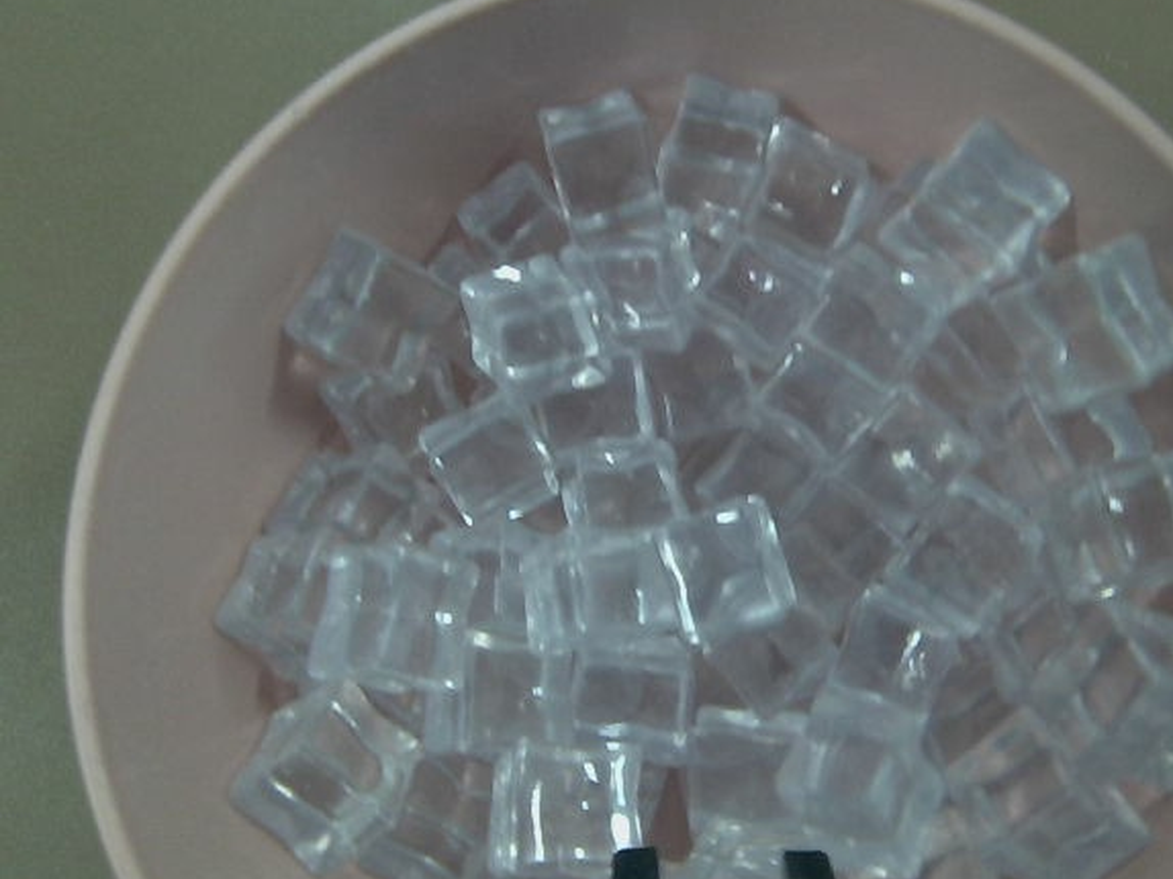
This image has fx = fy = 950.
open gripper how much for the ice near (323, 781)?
I'd put it at 2.9 cm.

